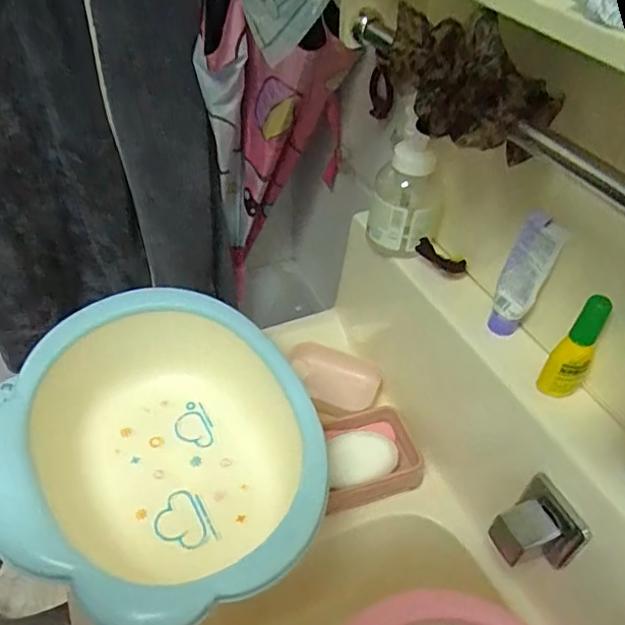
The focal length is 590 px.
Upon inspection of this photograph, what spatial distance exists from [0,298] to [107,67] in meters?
0.363

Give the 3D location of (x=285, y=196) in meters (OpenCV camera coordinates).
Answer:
(-0.046, -0.194, 0.991)

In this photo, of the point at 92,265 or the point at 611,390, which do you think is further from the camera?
the point at 92,265

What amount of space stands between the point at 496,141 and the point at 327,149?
47.5cm

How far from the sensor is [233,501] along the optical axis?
585mm

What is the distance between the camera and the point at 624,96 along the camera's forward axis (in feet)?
1.649

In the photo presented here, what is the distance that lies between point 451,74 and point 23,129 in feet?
1.912

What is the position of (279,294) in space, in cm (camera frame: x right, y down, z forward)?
(-6.0, -3.4, 109.6)

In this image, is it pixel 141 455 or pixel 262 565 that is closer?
pixel 262 565

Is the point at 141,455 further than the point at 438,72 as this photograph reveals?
Yes

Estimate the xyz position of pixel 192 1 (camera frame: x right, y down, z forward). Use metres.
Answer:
(-0.162, -0.421, 0.805)

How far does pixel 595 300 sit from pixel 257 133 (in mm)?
516

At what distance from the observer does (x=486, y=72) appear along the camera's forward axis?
1.182ft

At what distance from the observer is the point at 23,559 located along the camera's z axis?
0.450 metres

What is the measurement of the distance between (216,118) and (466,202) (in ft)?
1.122

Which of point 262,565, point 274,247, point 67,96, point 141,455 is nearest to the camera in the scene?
point 262,565

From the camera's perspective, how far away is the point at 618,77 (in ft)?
1.612

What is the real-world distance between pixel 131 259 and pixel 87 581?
529mm

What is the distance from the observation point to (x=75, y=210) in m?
0.822

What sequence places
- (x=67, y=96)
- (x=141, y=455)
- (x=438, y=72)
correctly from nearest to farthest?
(x=438, y=72)
(x=141, y=455)
(x=67, y=96)

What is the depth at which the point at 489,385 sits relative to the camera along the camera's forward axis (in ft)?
2.168

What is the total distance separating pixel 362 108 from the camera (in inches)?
30.80

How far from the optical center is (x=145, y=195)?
822 millimetres
